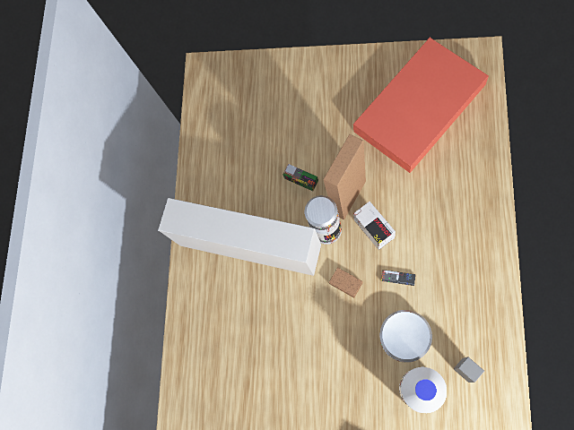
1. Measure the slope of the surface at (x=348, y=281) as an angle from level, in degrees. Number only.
0
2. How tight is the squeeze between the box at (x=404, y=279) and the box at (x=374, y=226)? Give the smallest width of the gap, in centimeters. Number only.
3.7
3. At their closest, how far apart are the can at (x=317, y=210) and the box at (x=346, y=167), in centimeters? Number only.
0.5
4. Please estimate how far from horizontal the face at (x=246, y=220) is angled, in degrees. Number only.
0
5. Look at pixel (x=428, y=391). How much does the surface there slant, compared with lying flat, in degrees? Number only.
0
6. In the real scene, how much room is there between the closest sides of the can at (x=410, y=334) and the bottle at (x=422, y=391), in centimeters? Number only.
1.2
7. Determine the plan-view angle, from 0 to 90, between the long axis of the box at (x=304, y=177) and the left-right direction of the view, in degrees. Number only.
27
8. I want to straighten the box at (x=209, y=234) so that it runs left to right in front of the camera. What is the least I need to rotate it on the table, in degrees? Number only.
14
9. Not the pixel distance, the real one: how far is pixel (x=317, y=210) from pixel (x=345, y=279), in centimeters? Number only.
15.4
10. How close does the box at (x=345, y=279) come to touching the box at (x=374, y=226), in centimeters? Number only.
6.5
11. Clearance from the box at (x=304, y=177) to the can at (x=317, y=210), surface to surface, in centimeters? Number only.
5.3
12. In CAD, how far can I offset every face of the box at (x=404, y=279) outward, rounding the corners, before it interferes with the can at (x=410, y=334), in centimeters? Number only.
4.6
